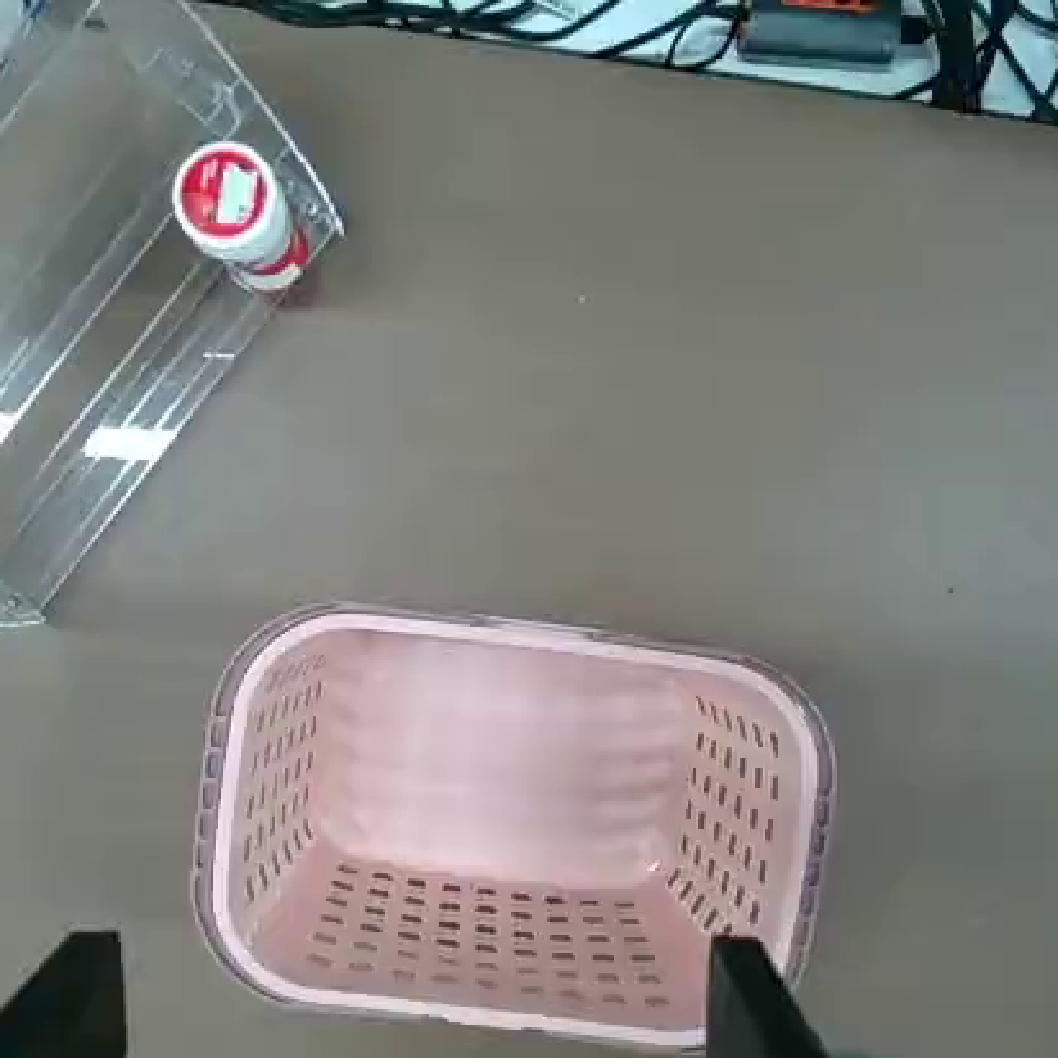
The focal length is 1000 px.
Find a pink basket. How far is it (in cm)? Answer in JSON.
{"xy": [473, 820], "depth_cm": 64.9}
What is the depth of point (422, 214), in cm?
62.5
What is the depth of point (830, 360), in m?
0.634
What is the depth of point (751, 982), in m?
0.123
